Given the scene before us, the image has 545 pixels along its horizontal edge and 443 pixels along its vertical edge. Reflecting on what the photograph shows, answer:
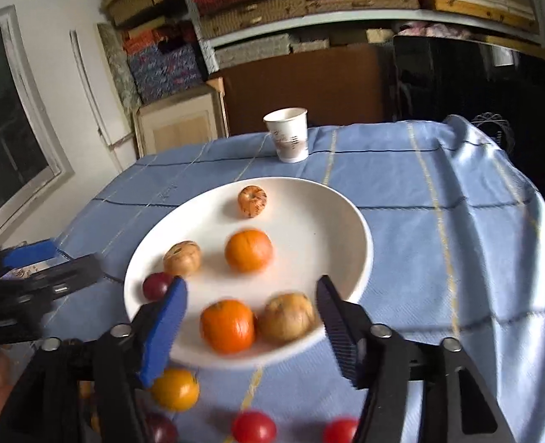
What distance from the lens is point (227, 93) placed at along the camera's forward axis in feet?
3.992

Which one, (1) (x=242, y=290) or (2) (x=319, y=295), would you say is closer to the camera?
(2) (x=319, y=295)

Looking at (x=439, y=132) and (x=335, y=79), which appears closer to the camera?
(x=439, y=132)

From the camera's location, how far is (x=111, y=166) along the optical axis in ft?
4.407

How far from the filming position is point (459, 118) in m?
0.416

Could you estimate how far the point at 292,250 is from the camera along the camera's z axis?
0.277 metres

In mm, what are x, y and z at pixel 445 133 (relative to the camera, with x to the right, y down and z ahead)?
(347, -170, 409)

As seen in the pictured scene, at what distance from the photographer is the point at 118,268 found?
31.8cm

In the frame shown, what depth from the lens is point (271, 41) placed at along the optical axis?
105.6 centimetres

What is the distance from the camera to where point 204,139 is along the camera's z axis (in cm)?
131.6

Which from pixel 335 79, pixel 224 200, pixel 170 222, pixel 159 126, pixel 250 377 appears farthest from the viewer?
pixel 159 126

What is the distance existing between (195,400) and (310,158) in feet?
1.324

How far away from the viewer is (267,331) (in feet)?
0.581

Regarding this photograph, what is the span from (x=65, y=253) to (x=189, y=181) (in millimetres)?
291

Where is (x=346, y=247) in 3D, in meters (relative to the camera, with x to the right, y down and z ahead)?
(0.073, 0.025, 0.247)

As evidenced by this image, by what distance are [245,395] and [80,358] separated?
0.148 meters

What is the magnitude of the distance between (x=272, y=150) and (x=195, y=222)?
0.248m

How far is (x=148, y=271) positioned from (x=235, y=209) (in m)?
0.141

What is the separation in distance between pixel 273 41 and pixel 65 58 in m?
1.180

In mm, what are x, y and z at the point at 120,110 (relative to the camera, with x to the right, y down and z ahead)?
(-957, -709, 1332)

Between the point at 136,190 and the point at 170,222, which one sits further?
the point at 136,190

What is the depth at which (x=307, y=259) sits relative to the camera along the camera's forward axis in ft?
0.860

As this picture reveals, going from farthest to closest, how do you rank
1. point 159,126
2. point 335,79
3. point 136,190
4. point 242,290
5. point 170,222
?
point 159,126, point 335,79, point 136,190, point 170,222, point 242,290
